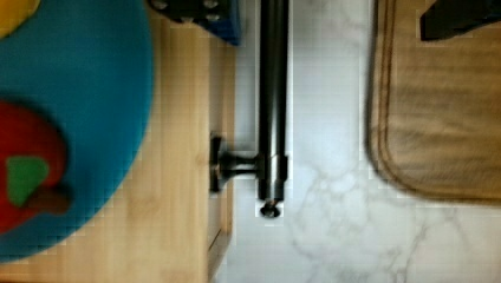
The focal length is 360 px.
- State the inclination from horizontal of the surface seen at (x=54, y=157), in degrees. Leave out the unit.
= 80
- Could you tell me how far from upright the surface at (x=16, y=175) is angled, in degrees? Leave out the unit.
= 22
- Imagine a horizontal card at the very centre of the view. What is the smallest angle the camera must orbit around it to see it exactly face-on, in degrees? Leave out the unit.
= 6
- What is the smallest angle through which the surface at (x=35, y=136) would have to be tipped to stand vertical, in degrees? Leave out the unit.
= 0
